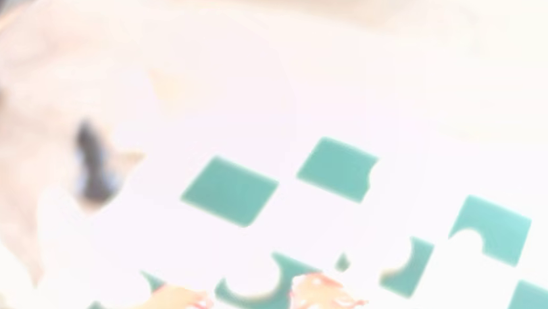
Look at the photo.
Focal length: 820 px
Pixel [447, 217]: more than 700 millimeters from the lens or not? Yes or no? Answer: no
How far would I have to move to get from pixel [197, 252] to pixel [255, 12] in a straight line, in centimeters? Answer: 16.6 centimeters
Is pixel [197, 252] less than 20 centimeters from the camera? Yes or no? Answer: no
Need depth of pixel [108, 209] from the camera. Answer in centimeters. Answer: 35.2 centimeters
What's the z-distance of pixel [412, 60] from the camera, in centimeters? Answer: 42.9 centimeters
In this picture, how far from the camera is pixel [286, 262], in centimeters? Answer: 33.6 centimeters
